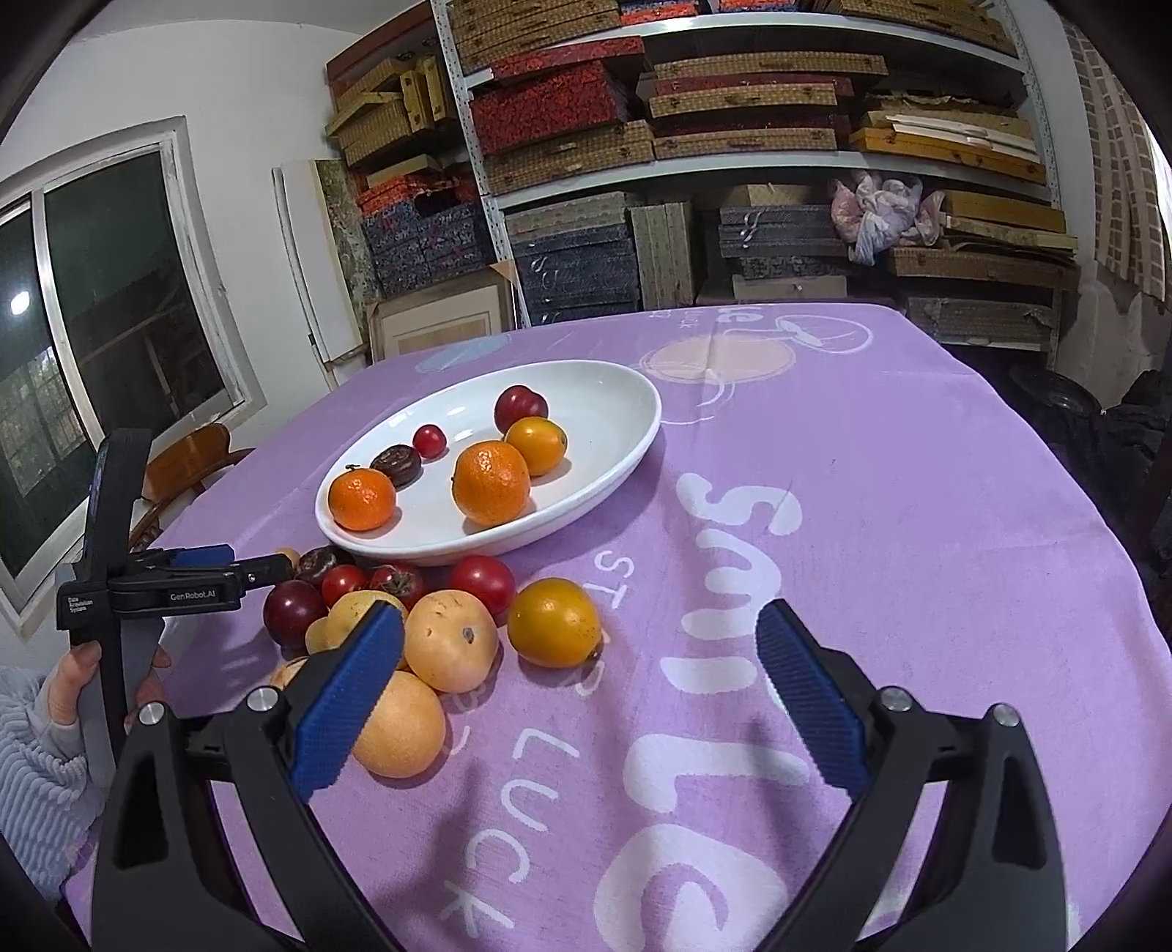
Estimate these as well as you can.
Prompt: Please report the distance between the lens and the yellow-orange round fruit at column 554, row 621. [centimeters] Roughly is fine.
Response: Its depth is about 17cm.

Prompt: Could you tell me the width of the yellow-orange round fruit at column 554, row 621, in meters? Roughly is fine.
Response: I'd estimate 0.04m.

